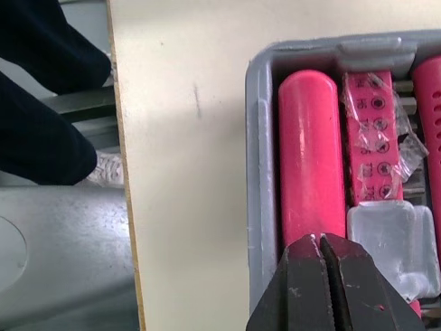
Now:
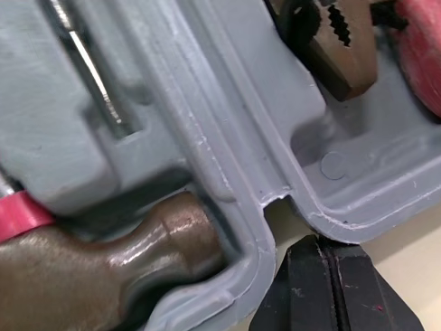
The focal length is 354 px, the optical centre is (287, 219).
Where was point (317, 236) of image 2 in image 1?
on the gripper
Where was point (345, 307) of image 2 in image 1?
on the gripper
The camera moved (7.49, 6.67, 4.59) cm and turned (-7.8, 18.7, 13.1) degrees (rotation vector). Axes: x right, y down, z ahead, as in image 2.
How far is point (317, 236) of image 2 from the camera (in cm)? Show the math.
Match in image 1: it moves with the camera, so can't triangulate
Depth by eye ≈ 9.0 cm
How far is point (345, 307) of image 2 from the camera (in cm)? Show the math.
Match in image 1: it moves with the camera, so can't triangulate
Depth by eye ≈ 6.7 cm
